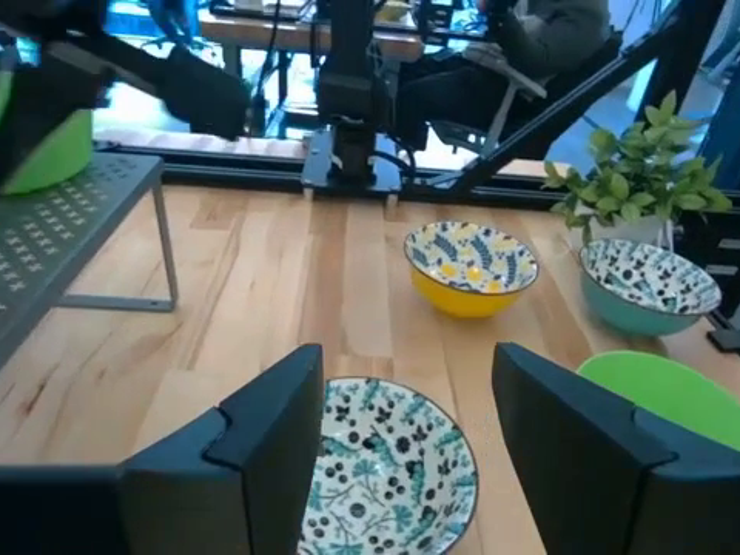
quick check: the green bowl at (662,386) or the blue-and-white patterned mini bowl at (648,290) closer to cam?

The green bowl

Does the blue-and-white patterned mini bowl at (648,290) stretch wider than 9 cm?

Yes

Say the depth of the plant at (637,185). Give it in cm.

About 48.7 cm

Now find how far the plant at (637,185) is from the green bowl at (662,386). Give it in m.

About 0.216 m

